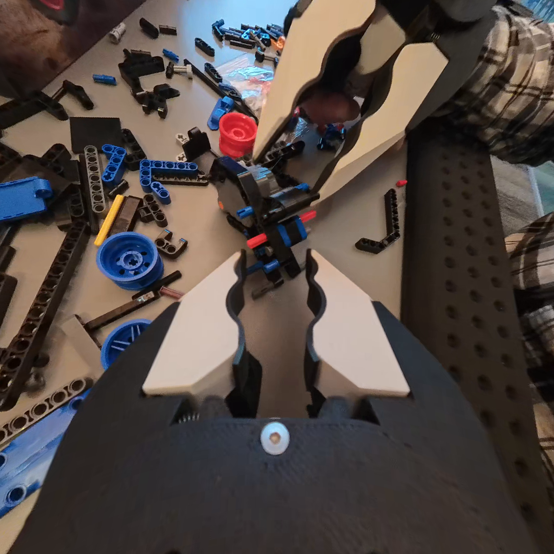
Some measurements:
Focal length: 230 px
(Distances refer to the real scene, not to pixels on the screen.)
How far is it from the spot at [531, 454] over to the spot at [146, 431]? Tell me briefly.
Roughly 228 mm in a straight line.
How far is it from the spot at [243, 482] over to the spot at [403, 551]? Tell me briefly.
Roughly 27 mm in a straight line.
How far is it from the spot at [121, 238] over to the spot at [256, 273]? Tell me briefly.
Roughly 85 mm in a straight line.
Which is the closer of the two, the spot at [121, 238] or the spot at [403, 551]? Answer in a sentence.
The spot at [403, 551] is closest.
